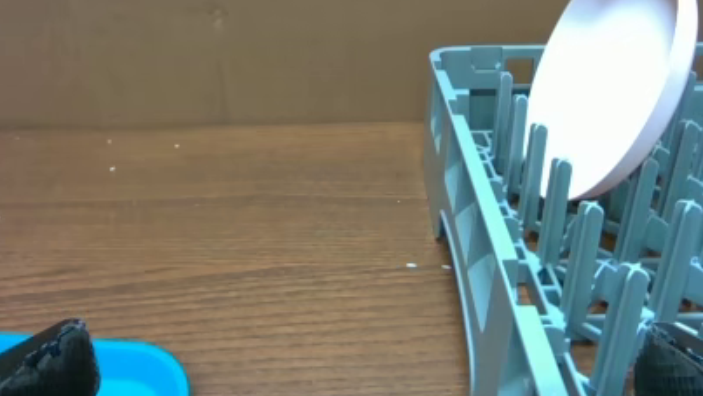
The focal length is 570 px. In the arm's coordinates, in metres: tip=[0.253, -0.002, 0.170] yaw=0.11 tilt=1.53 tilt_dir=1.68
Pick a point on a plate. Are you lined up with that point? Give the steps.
Plate: pixel (613, 68)
Spot straight below the gripper: below the image
Offset right in the image ≈ 0.181 m
Offset up in the image ≈ 0.331 m
Image right, in the arm's axes = (cos(yaw), sin(yaw)) = (cos(0.11), sin(0.11)) = (0.994, 0.110)
Image up, in the arm's axes = (-sin(yaw), cos(yaw)) = (-0.110, 0.994)
Move = offset right × image right + offset up × image up = 0.181 × (0.994, 0.110) + 0.331 × (-0.110, 0.994) = (0.144, 0.349) m
New position = tip + move = (0.253, -0.002) + (0.144, 0.349) = (0.397, 0.347) m
Distance to move = √(0.144² + 0.349²) = 0.378 m
Lined up (within 0.02 m)? 0.378 ≥ 0.02, so no
